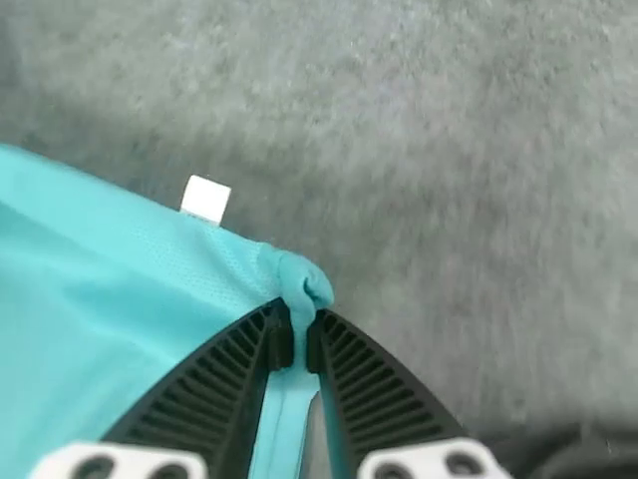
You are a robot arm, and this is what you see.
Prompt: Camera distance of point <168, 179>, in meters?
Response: 0.203 meters

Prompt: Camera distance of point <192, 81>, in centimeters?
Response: 20.4 centimeters

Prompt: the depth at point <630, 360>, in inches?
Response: 8.6 inches

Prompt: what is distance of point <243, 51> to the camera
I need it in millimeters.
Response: 206 millimeters

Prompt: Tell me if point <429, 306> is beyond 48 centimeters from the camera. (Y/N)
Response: N

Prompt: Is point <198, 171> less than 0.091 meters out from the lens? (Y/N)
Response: N

